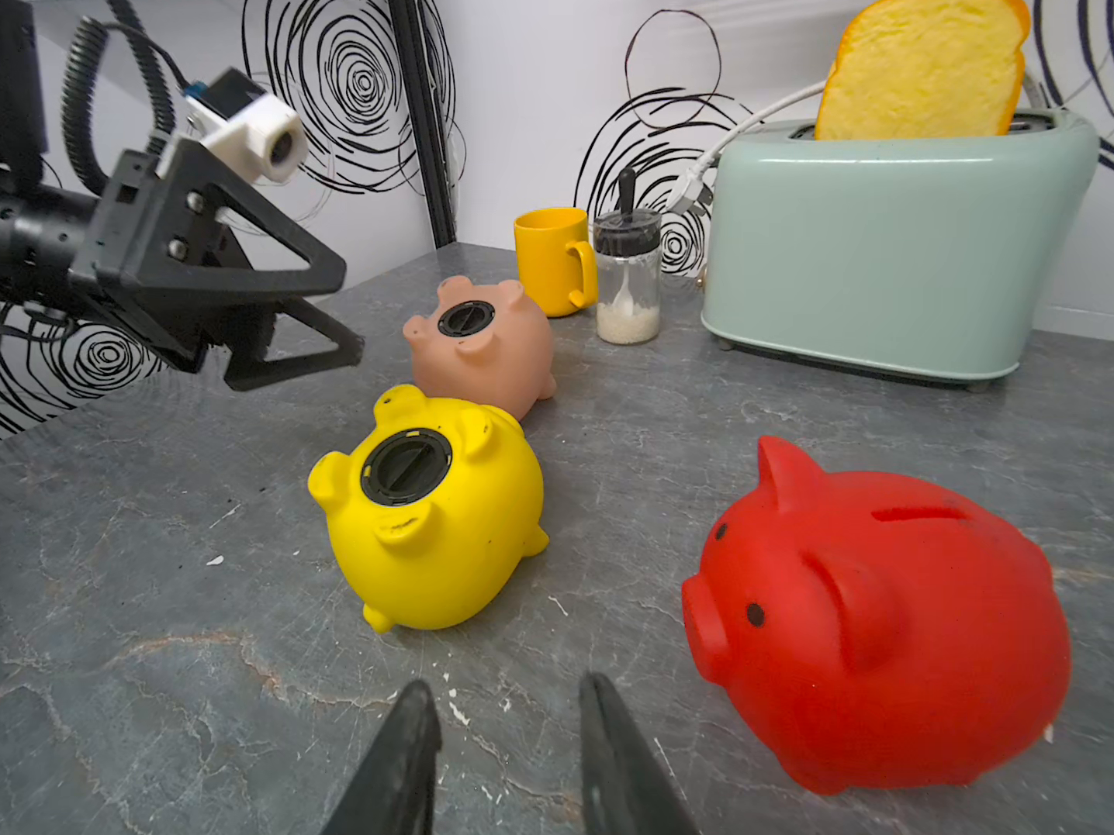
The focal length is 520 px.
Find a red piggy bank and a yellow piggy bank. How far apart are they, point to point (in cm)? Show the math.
Red piggy bank: at (880, 629), depth: about 14.8 cm
Yellow piggy bank: at (430, 500), depth: about 22.5 cm
Offset in the image plane: about 14.0 cm
Depth offset = 22.5 - 14.8 = 7.7 cm
Total distance = sqrt(offset in the image plane^2 + depth offset^2) = sqrt(14.0^2 + 7.7^2) = 16.0 cm
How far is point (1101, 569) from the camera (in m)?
0.26
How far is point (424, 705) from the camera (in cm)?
8.4
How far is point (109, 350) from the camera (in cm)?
64.4
